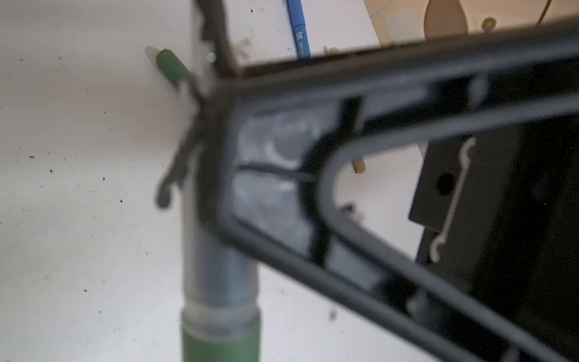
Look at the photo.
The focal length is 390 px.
Say the depth of the surface at (62, 200). Report lengths in cm. Round it. Reply in plain English. I'd estimate 18 cm.
As seen in the photo, which lies farther from the camera: the surface at (569, 2) or the surface at (140, 300)? Reply in plain English. The surface at (569, 2) is further away.
Okay, the surface at (10, 259) versus the surface at (390, 4): which one's closer to the camera? Reply in plain English. The surface at (10, 259) is nearer.
Not the pixel distance, the real one: how far is the surface at (106, 347) from the surface at (38, 224)? Report lengths in cm. Round it. Reply in plain English. I'd say 6 cm.
